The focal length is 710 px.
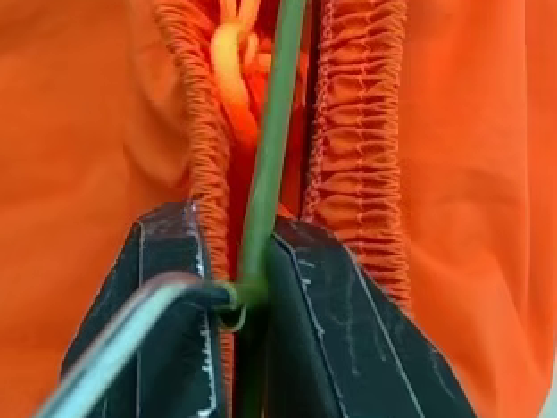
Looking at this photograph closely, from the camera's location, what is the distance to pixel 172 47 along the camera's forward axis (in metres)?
0.113

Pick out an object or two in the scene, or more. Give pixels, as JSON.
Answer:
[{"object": "thin green wire hanger", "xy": [277, 118]}]

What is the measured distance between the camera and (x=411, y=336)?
2.88 inches

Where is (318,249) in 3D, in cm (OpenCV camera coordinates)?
(0.4, 0.4, 8.2)

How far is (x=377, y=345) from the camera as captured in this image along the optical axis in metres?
0.070

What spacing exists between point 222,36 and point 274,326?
0.170 feet

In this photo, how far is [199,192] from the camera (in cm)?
10.1

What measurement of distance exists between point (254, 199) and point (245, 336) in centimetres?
1.8

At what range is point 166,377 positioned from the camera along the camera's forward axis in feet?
0.209

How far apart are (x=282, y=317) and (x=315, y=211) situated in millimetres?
38

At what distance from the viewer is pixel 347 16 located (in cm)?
11.6

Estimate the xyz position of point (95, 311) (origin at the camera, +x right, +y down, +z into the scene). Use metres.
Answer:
(-0.019, 0.011, 0.072)

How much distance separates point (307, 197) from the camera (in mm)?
111

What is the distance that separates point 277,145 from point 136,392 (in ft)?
0.142

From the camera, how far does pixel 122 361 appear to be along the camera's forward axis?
0.063 metres
